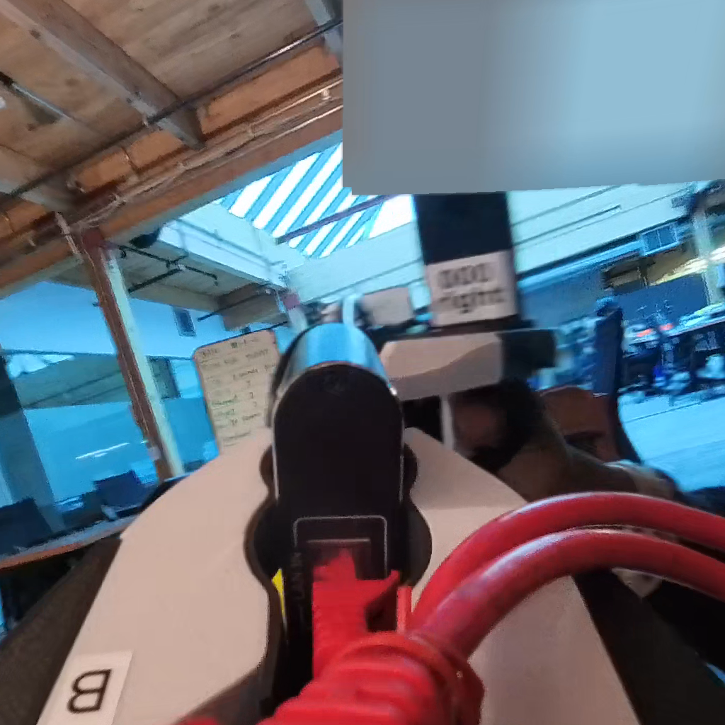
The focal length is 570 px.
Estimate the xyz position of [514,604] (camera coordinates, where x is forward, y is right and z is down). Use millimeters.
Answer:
(72, 20, 33)

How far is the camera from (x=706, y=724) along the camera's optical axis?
0.06 metres

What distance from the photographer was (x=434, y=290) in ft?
0.94

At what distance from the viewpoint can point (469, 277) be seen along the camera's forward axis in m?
0.28

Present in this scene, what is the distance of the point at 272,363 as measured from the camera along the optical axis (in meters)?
1.69

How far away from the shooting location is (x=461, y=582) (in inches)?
3.02

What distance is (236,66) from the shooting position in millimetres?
4462

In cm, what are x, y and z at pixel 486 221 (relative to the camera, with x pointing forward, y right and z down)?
(27.3, 5.4, -5.7)

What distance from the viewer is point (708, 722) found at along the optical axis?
2.34 inches

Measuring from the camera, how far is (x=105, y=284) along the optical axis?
496.5 centimetres

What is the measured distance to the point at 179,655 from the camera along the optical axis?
2.59 inches
